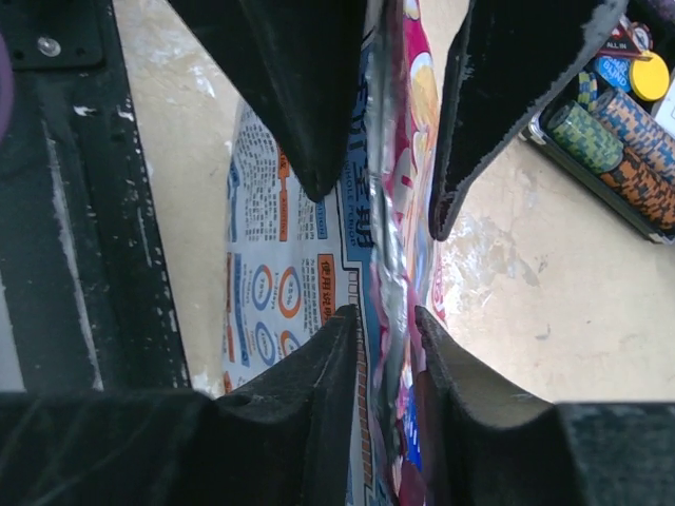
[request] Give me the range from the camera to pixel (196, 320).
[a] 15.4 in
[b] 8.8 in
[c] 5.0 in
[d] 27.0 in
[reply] [a]
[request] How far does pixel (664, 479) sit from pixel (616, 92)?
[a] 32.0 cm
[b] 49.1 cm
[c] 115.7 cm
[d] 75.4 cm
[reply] [b]
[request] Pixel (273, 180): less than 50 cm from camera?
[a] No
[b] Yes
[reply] [b]
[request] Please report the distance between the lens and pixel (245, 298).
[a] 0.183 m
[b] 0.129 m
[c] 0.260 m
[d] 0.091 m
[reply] [c]
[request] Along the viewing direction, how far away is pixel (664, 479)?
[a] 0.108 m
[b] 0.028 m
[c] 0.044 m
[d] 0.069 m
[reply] [b]
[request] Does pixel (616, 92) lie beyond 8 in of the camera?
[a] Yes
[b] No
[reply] [a]
